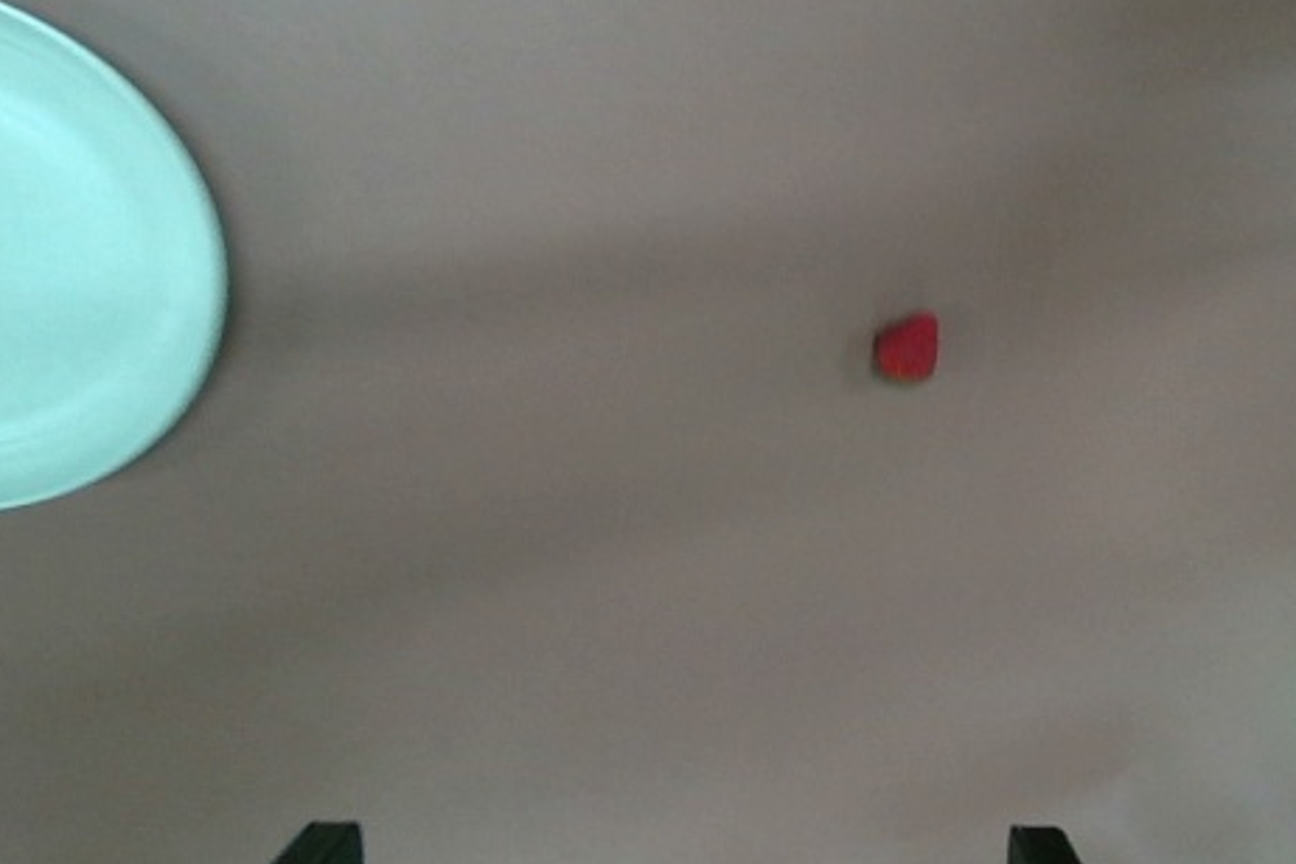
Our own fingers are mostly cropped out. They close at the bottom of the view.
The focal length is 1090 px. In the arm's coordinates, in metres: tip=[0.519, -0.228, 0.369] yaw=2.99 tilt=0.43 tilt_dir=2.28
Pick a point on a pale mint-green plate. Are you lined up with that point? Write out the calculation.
Pale mint-green plate: pixel (35, 223)
Spot straight below the gripper: (464, 306)
Error right in the picture ≈ -0.159 m
Error up in the picture ≈ 0.052 m
Picture right, in the arm's axes = (cos(yaw), sin(yaw)) = (cos(2.99), sin(2.99)) = (-0.989, 0.151)
Picture up, in the arm's axes = (-sin(yaw), cos(yaw)) = (-0.151, -0.989)
Move = error right × picture right + error up × picture up = -0.159 × (-0.989, 0.151) + 0.052 × (-0.151, -0.989) = (0.149, -0.075) m
Target = tip + move = (0.519, -0.228) + (0.149, -0.075) = (0.668, -0.303) m
Distance to move = √(0.149² + (-0.075)²) = 0.167 m
Lined up (within 0.02 m)? 0.167 ≥ 0.02, so no
